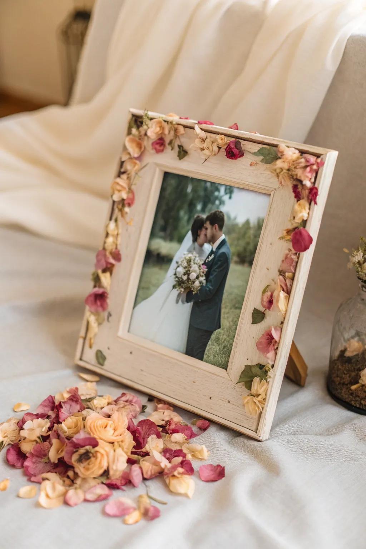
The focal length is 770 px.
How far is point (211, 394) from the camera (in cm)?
70.0
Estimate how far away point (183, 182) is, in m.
0.729
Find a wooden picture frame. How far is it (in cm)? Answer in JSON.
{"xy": [267, 260], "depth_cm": 68.1}
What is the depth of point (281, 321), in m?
0.670
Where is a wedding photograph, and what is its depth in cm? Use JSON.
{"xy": [197, 266], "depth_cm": 71.7}
